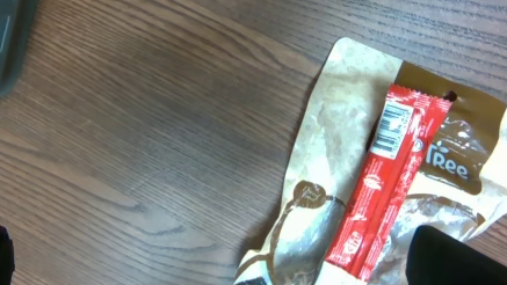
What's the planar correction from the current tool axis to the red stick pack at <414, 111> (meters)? Move the gripper 0.122 m right and 0.021 m down.
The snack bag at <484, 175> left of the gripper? No.
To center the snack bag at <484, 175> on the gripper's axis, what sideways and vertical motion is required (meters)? Aligning the claw with the snack bag at <484, 175> in the gripper's frame takes 0.172 m right and 0.062 m down.
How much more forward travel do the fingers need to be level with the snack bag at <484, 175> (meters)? The snack bag at <484, 175>: 0.118 m.
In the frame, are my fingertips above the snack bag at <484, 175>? No.
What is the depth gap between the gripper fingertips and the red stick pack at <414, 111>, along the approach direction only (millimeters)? Something like 123 mm.
